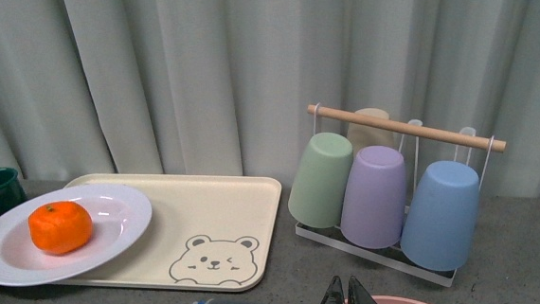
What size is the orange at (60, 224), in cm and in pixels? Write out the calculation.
True size ~ 7.1 cm
Edge pixels: (56, 201), (66, 252)
Size in pixels = sqrt((66 - 56)**2 + (252 - 201)**2) = 52 px
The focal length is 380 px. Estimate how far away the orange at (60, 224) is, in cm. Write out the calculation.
Distance = focal length * true size / size in pixels = 380 * 7.1 / 52 = 51.9 cm
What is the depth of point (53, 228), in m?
0.495
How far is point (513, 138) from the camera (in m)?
0.633
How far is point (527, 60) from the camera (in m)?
0.573
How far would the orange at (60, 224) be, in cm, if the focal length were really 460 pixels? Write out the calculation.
Distance = focal length * true size / size in pixels = 460 * 7.1 / 52 = 62.8 cm
